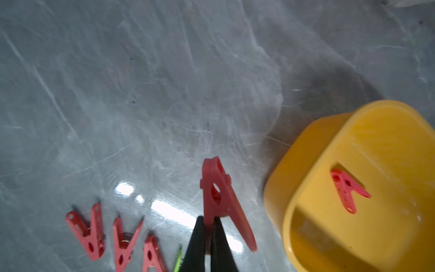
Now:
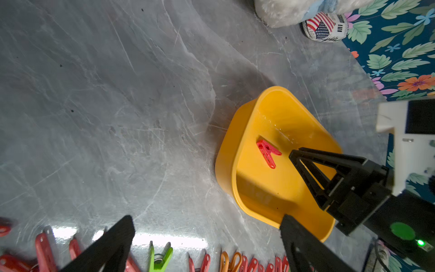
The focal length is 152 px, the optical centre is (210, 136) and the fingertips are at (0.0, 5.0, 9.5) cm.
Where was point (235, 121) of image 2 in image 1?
[305, 138]
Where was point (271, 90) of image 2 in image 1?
[381, 106]
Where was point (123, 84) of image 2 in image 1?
[181, 79]
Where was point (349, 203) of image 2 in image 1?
out of view
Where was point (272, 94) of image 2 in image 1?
[381, 112]
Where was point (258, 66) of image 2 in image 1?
[357, 65]
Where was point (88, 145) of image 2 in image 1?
[141, 136]
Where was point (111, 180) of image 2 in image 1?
[155, 173]
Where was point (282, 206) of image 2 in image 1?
[353, 266]
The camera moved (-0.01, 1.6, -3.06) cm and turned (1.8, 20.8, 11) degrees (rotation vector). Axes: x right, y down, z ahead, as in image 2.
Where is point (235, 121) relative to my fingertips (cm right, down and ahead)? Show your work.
In image 1: (305, 138)
Lens distortion: small, but non-square pixels can throw off triangulation
Depth by eye ≈ 21.8 cm
Right of the camera ≈ 3.5 cm
Down from the camera ≈ -2.0 cm
From the fingertips = (right, down, depth) − fingertips = (3.5, -2.0, 21.8) − (0.0, 5.0, 9.5) = (3.5, -7.0, 12.3) cm
Would closing now pinch that exact spot? no
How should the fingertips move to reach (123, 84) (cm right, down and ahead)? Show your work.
In image 1: (181, 79)
Lens distortion: small
With the camera's turn undone = (181, 79) rotated by (-1.8, -20.8, -11) degrees = (105, 89)
Disparity in x = 105 − 123 = -18 px
Pixels from centre = 105 − 210 = -105 px
Depth = (focal length × move right − pixels from centre × move ahead) / disparity = (152 × (-0.01) − (-105) × (-3.06)) / (-18) = (-1.52 − 321.3) / (-18) = -322.82 / (-18) = 17.9 cm
Right of the camera ≈ -10.2 cm
Down from the camera ≈ -5.8 cm
From the fingertips = (right, down, depth) − fingertips = (-10.2, -5.8, 17.9) − (0.0, 5.0, 9.5) = (-10.2, -10.8, 8.4) cm
Would closing now pinch that exact spot? no
